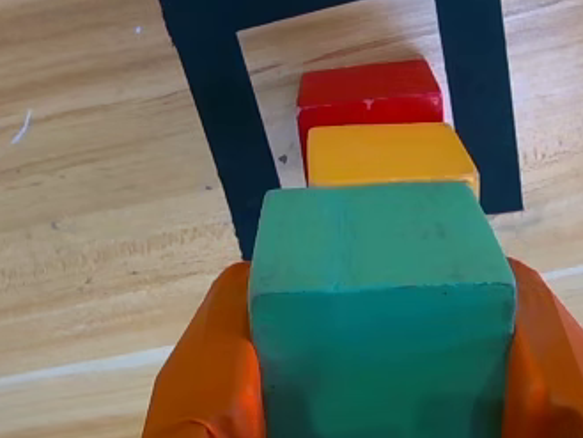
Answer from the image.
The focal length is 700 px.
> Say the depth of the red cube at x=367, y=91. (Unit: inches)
The depth is 7.7 in.
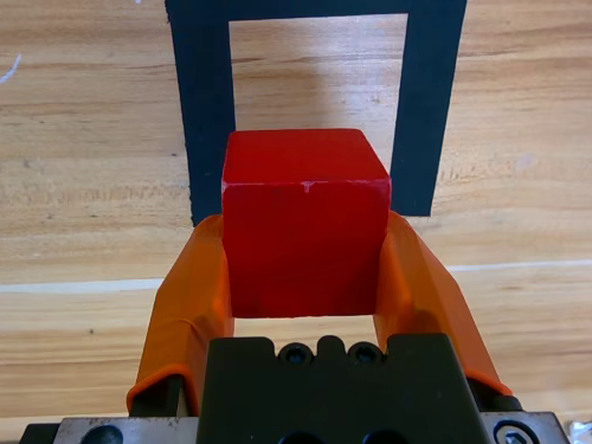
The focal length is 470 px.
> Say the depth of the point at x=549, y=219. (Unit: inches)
The depth is 8.3 in.
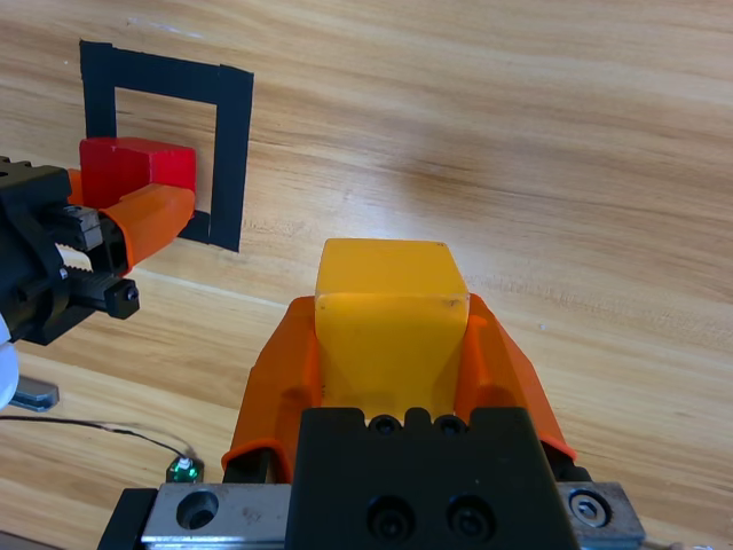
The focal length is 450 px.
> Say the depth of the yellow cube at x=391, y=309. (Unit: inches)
The depth is 4.7 in.
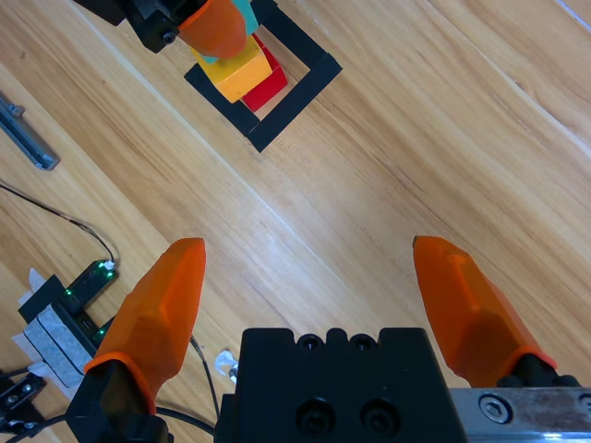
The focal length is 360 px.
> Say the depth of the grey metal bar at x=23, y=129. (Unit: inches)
The depth is 13.6 in.
